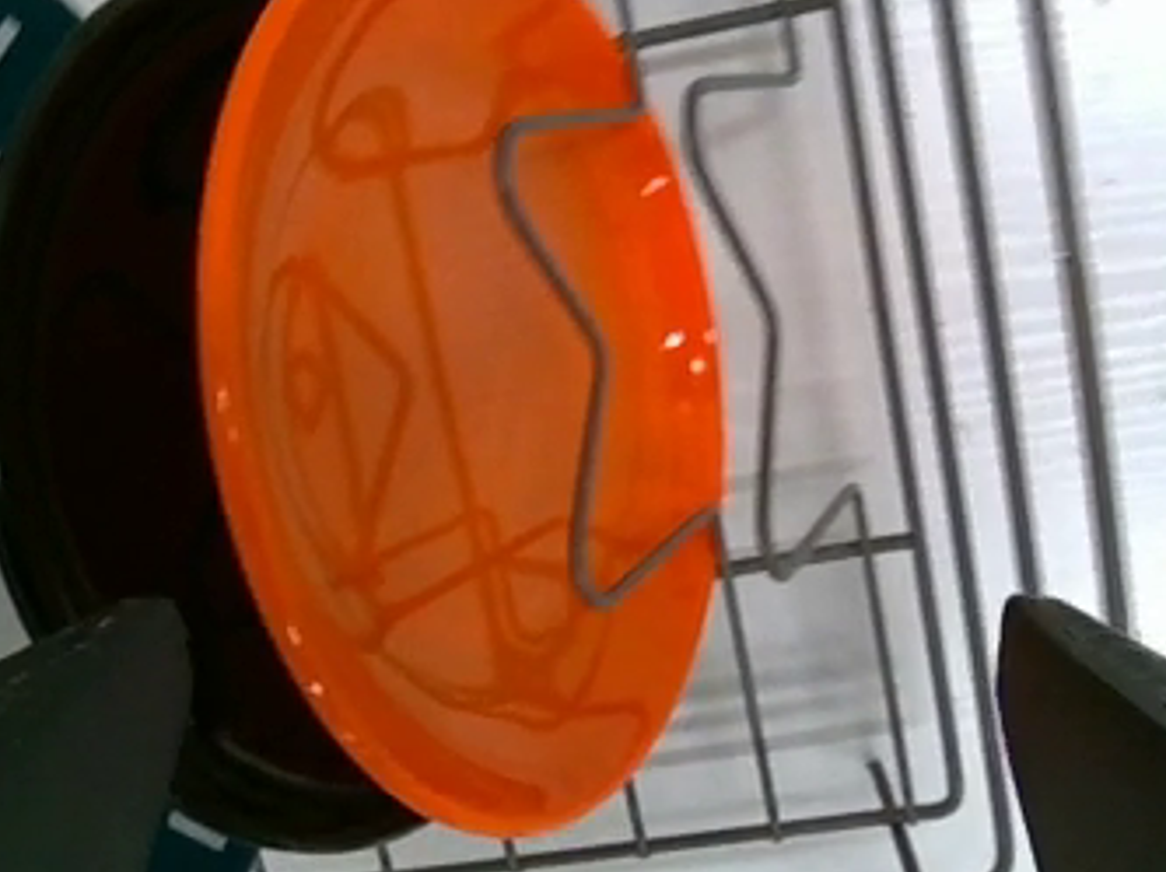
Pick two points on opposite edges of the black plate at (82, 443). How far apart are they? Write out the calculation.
Real size ≈ 12.0 cm
Opposite edges: (105, 3), (220, 828)
Size in pixels = √((220 − 105)² + (828 − 3)²) = 833 px
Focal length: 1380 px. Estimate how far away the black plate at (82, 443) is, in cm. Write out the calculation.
Depth = focal length × real size ÷ size in pixels = 1380 × 12.0 ÷ 833 = 19.9 cm
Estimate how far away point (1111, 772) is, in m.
0.11
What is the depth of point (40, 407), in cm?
18.1
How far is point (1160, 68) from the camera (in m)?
0.28
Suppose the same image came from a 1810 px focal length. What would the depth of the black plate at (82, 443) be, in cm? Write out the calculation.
Depth = focal length × real size ÷ size in pixels = 1810 × 12.0 ÷ 833 = 26.1 cm
